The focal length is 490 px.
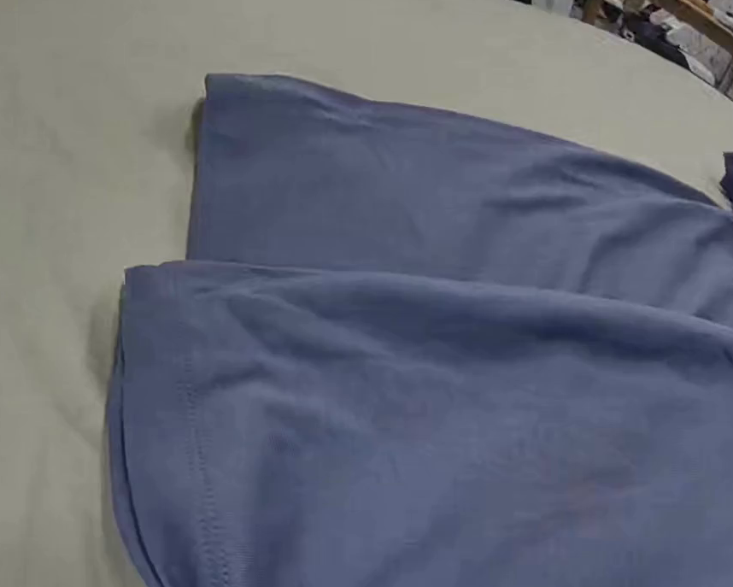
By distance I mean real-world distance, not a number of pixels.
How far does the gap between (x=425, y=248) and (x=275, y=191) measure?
0.242ft

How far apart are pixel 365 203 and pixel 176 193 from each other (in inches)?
3.48

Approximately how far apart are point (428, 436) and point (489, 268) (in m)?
0.092

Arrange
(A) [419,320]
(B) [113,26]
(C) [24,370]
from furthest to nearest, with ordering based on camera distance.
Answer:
(B) [113,26]
(A) [419,320]
(C) [24,370]

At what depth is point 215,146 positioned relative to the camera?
0.236m

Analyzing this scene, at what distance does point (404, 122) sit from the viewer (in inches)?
11.33

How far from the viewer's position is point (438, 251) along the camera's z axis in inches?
9.26

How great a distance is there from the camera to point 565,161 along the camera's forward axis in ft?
1.032

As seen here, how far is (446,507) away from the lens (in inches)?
7.00

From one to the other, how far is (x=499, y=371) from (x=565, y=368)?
0.041m

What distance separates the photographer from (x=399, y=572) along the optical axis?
0.520 feet

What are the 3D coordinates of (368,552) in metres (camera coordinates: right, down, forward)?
(0.005, 0.090, 0.156)

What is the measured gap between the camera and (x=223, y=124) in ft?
0.809

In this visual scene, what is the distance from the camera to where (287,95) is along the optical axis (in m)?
0.267

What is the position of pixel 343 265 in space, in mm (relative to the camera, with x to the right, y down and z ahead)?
(-9, -12, 214)

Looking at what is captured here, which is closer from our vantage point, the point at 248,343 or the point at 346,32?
the point at 248,343

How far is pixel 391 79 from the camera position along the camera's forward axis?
352 millimetres

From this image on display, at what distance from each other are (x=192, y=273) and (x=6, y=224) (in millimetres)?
93

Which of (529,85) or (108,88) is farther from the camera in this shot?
(529,85)

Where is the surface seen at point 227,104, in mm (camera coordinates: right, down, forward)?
(-68, -107, 255)

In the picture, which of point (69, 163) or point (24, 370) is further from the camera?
point (69, 163)

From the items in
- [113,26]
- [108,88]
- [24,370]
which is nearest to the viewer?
[24,370]

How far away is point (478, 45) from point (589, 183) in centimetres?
25.5
